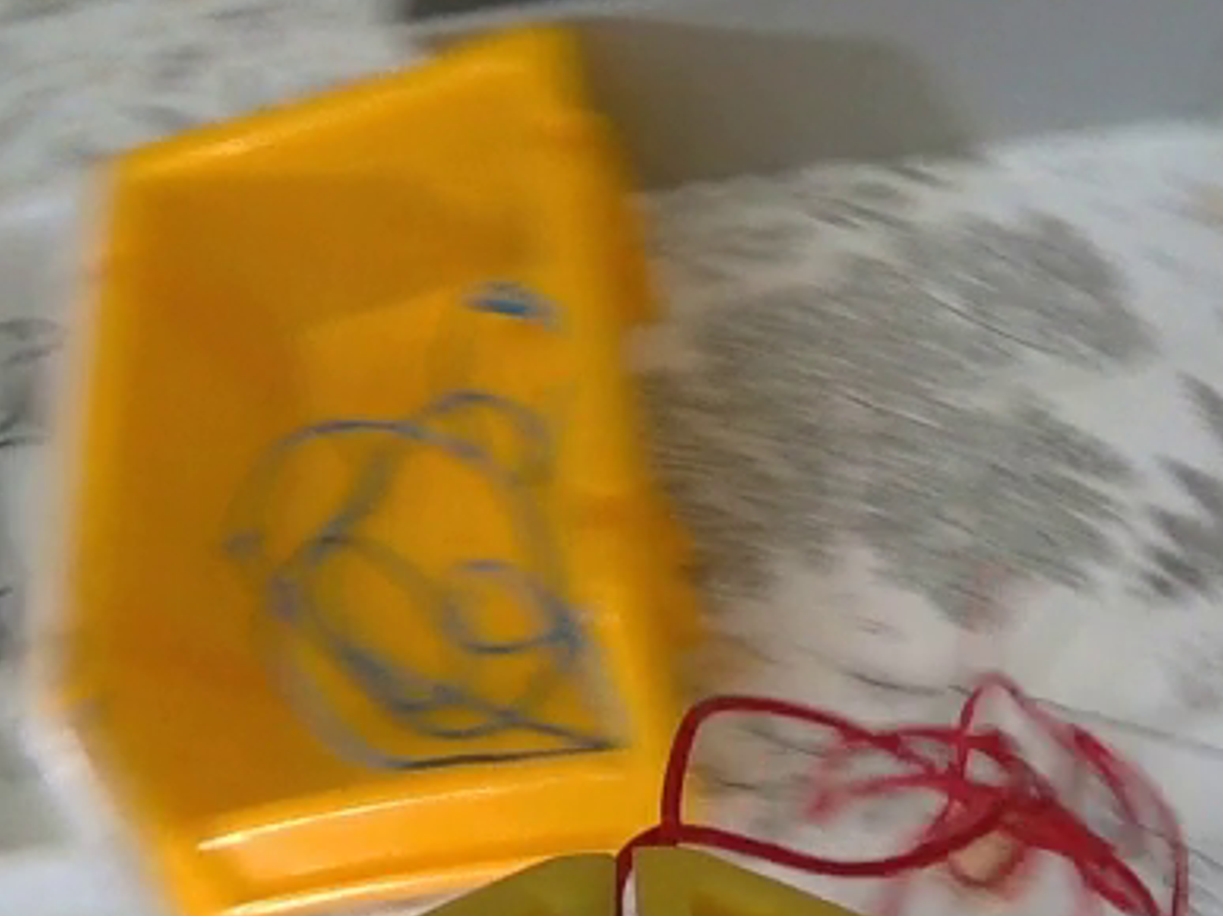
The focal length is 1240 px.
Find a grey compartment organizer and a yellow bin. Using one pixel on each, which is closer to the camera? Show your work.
Grey compartment organizer: at (772, 17), depth ≈ 27.3 cm
Yellow bin: at (380, 604), depth ≈ 31.6 cm
Comparison: 27.3 < 31.6
Closer to the camera: grey compartment organizer
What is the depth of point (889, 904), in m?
0.256
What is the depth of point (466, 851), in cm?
25.2
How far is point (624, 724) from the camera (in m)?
0.232
